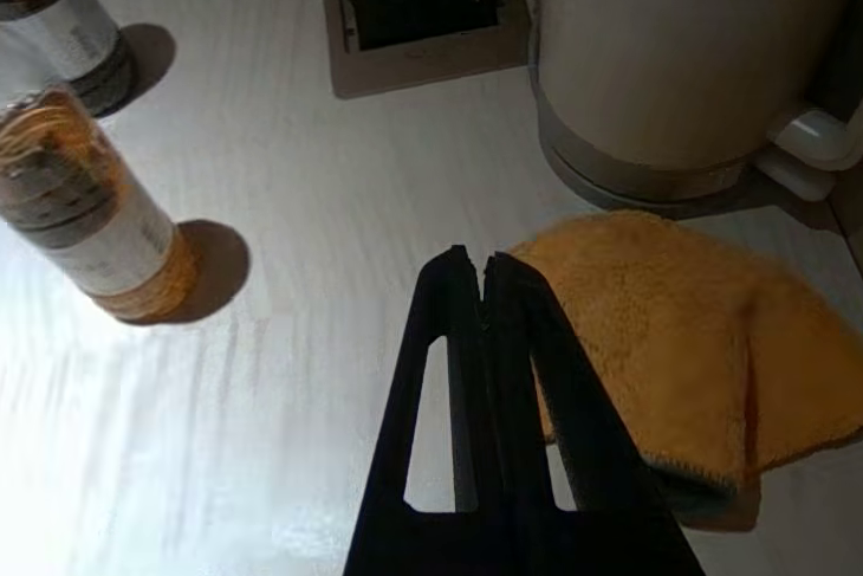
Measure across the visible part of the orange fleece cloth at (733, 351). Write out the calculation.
Real size ≈ 13.8 cm
Opposite edges: (645, 213), (800, 455)
Apparent size = √((800 − 645)² + (455 − 213)²) = 287 px
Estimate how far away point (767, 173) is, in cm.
39.5
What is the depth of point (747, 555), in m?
0.353
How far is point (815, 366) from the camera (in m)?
0.360
